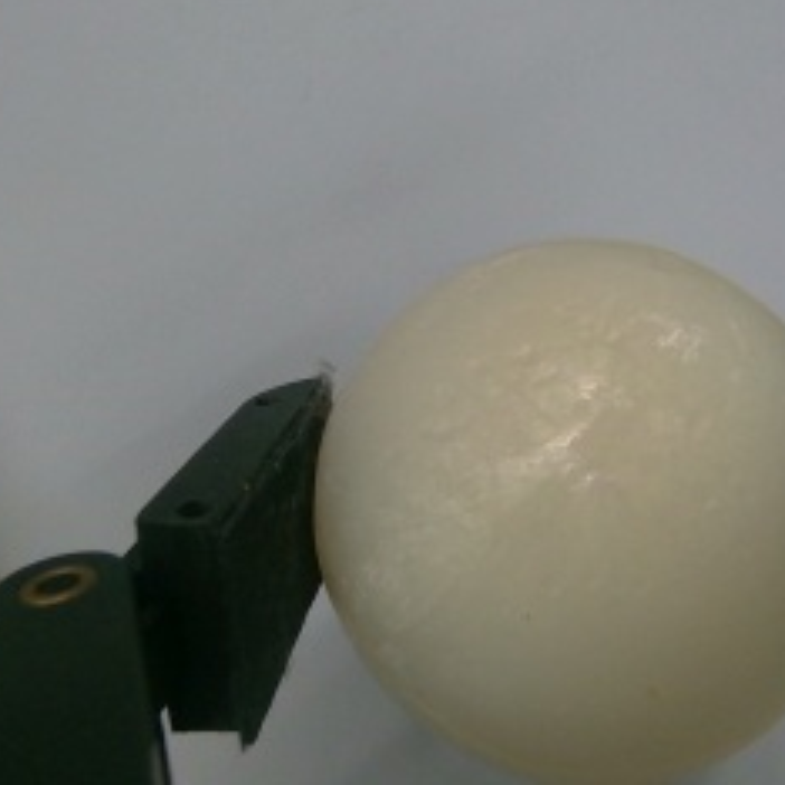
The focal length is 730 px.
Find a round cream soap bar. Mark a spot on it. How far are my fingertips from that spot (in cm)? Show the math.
Where the fingertips would meet: pixel (562, 431), depth ≈ 11.4 cm
Round cream soap bar: pixel (592, 481), depth ≈ 7.2 cm
Forward = object depth - fingertip depth = 7.2 - 11.4 = -4.2 cm
Right of the fingertips ≈ 0.0 cm
Down from the fingertips ≈ 0.2 cm
Distance = √(forward² + right² + down²) = √((-4.2)² + 0.0² + 0.2²) = 4.2 cm
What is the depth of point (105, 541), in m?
0.151
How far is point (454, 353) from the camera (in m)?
0.081
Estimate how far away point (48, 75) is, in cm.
20.6
